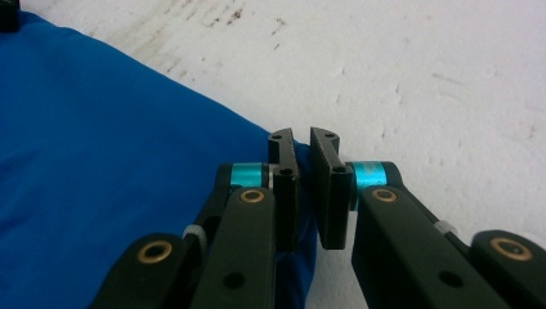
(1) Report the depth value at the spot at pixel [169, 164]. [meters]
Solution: Approximately 0.123 m.
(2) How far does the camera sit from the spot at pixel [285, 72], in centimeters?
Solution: Approximately 15.3 cm.
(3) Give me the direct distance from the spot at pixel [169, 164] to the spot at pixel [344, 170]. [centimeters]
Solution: Approximately 7.8 cm.
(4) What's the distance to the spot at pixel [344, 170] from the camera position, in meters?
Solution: Approximately 0.082 m.
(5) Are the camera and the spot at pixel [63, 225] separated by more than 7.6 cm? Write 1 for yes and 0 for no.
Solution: 1
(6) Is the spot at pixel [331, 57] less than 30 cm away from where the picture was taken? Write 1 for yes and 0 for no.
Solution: 1
